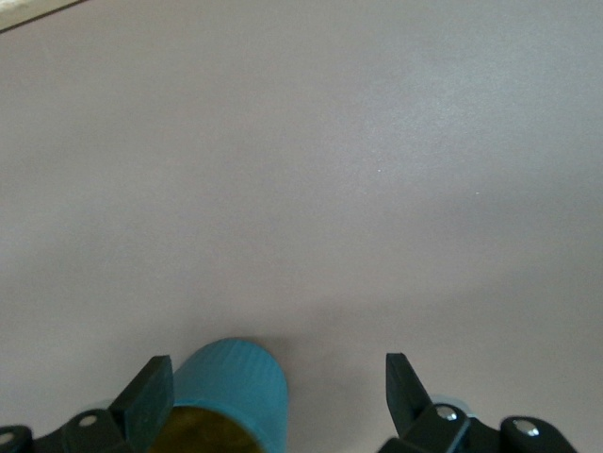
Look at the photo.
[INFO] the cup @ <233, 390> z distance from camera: 18.7cm.
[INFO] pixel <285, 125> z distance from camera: 24.7cm.
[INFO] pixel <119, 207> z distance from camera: 24.9cm.
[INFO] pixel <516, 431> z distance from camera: 9.4cm.
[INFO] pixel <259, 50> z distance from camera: 24.8cm.
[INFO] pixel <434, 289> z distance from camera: 24.4cm.
